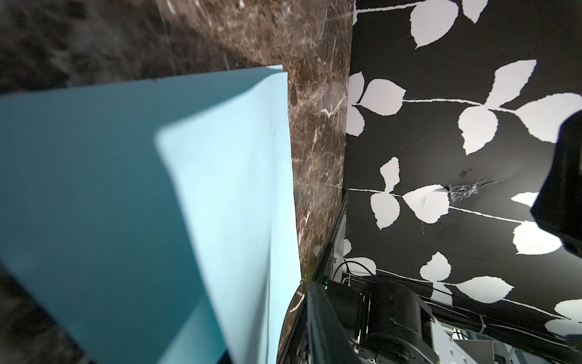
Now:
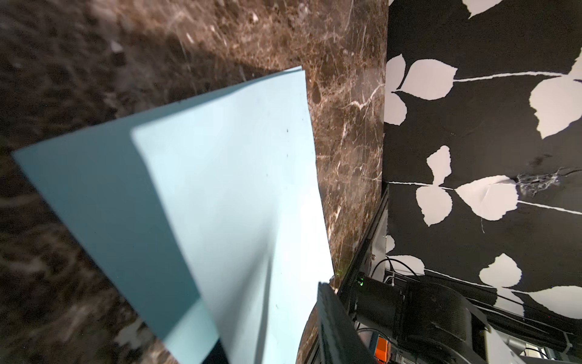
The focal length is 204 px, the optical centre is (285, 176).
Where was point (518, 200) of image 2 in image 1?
[449, 206]
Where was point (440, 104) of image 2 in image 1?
[392, 120]
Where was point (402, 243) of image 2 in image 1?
[357, 246]
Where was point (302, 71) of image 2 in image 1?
[282, 70]
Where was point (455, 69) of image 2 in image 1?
[404, 91]
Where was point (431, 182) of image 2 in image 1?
[383, 189]
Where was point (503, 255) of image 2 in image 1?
[438, 253]
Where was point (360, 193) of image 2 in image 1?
[326, 198]
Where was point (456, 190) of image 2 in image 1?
[403, 197]
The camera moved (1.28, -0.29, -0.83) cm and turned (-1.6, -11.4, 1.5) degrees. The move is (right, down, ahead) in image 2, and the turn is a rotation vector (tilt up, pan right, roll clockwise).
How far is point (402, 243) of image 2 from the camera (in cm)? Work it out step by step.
Same point in image 1: (357, 246)
Lens distortion: small
Corrected for the turn = (357, 246) rotated by (1.6, 11.4, -1.5) degrees = (408, 244)
Disparity in x = 408 − 402 = 6 px, too small to triangulate
Depth ≈ 59.0 cm
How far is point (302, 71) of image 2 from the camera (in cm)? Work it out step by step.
Same point in image 1: (282, 70)
Lens distortion: small, but non-square pixels can throw off triangulation
Depth ≈ 15.4 cm
